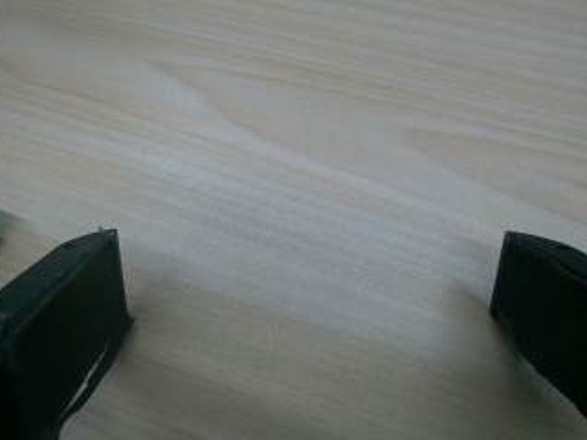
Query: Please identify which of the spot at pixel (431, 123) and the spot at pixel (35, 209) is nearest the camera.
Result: the spot at pixel (35, 209)
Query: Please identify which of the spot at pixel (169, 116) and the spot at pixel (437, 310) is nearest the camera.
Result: the spot at pixel (437, 310)
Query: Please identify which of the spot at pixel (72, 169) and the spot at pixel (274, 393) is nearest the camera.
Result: the spot at pixel (274, 393)
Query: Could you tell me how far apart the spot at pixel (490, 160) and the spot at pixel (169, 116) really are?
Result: around 3.9 in
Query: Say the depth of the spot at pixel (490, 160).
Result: around 4.8 in
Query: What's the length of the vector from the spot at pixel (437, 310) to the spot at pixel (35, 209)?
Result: around 4.4 in
